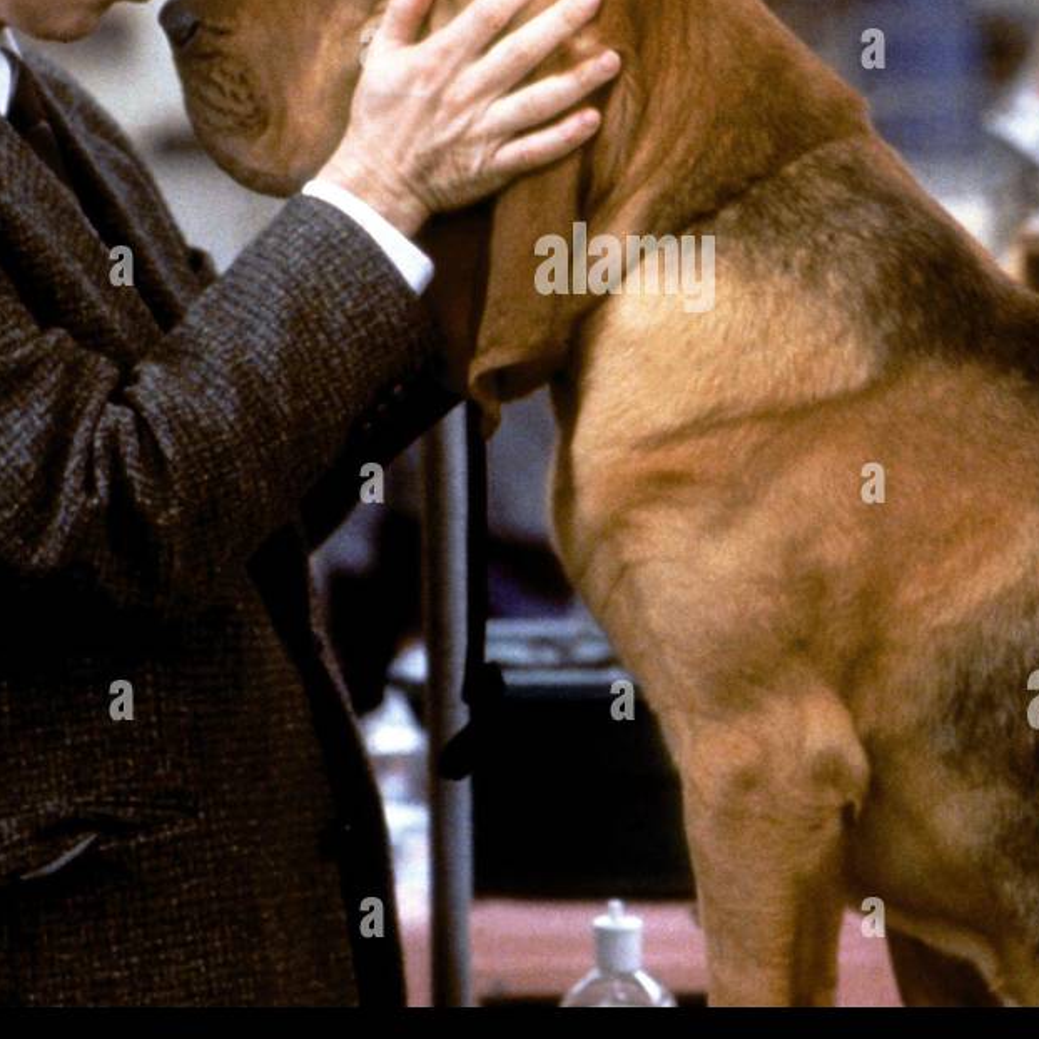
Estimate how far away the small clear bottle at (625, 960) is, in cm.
246.7
